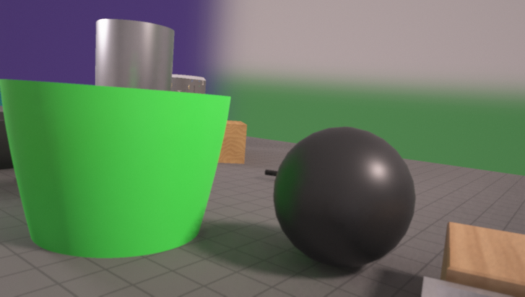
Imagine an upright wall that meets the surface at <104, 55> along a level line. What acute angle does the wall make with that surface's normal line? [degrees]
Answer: 90
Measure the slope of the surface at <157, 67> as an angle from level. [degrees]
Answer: 89
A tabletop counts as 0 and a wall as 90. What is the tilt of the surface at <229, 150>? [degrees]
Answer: 90
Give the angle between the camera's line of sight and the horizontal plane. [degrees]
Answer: 6
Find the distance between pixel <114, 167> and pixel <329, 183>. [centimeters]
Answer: 9.1
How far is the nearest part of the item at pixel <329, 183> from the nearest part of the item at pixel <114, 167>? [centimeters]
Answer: 3.4
